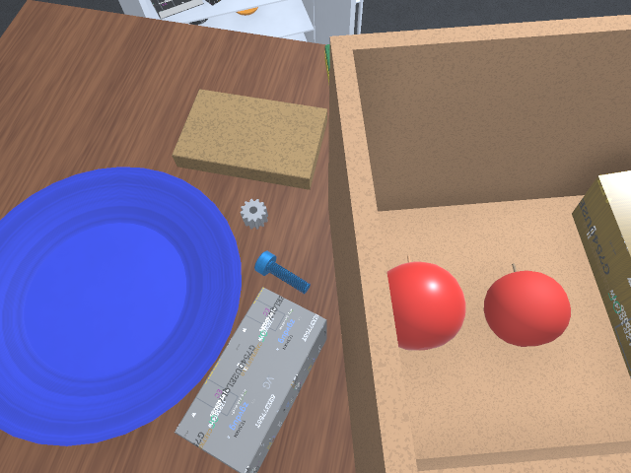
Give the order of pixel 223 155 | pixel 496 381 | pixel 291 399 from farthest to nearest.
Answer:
pixel 223 155 > pixel 496 381 > pixel 291 399

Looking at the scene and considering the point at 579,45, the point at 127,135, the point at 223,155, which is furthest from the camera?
the point at 127,135

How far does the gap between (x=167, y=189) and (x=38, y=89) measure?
24.3 centimetres

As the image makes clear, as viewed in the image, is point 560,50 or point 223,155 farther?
point 223,155

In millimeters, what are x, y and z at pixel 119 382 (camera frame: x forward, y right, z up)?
(412, -173, -130)

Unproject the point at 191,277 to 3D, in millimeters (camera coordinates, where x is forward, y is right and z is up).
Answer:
(454, -121, -40)

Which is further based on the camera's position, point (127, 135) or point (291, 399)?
point (127, 135)

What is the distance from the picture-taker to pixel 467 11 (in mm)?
1851

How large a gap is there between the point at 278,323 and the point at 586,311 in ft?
0.95

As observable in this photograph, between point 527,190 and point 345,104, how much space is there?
283mm

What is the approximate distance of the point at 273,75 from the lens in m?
0.57

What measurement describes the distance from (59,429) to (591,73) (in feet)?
1.61

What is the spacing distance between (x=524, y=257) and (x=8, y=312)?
0.50m

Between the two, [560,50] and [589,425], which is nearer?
[560,50]

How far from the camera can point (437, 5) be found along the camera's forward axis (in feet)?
6.13

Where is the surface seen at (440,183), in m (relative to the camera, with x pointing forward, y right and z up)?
(0.444, 0.119, 0.050)

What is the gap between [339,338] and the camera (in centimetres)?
43.2

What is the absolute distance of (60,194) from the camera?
1.584ft

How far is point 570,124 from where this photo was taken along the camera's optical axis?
0.38 meters

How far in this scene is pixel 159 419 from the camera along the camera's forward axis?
405mm

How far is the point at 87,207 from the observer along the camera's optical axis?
1.591 ft

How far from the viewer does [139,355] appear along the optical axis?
1.393ft

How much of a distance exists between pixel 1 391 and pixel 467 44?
0.46 meters
